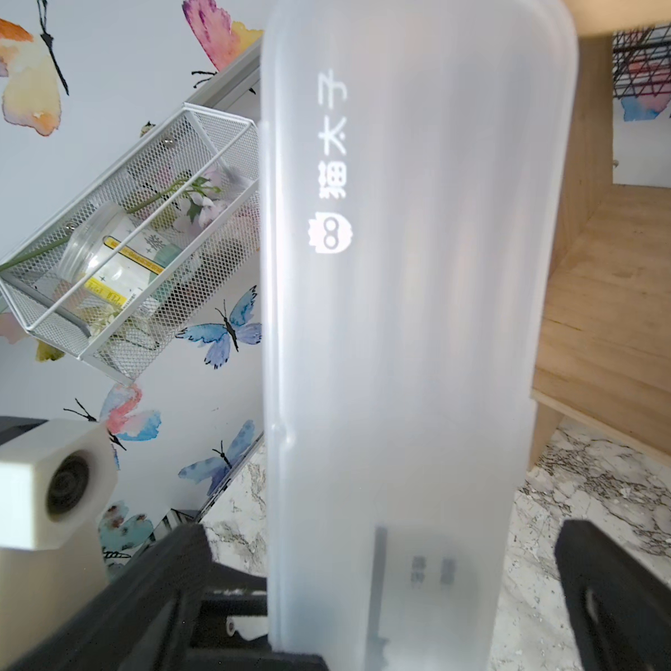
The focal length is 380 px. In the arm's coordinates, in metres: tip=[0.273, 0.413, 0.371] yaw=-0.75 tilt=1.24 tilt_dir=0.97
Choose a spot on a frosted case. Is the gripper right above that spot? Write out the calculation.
Frosted case: at (413, 291)
Going straight down, the gripper lands at: (493, 629)
Error right in the image ~ 0.026 m (measured parallel to the ground, though from here the point appears left of the landing spot)
Error up in the image ~ 0.043 m
Image right, in the arm's axes = (cos(yaw), sin(yaw)) = (cos(-0.75), sin(-0.75)) = (0.732, -0.682)
Image up, in the arm's axes = (-sin(yaw), cos(yaw)) = (0.682, 0.732)
Move = error right * image right + error up * image up = 0.026 * (0.732, -0.682) + 0.043 * (0.682, 0.732) = (0.048, 0.014) m
Goal = tip + move = (0.273, 0.413) + (0.048, 0.014) = (0.321, 0.427) m
Distance to move = sqrt(0.048**2 + 0.014**2) = 0.050 m
Lined up (within 0.02 m)? 0.050 >= 0.02, so no
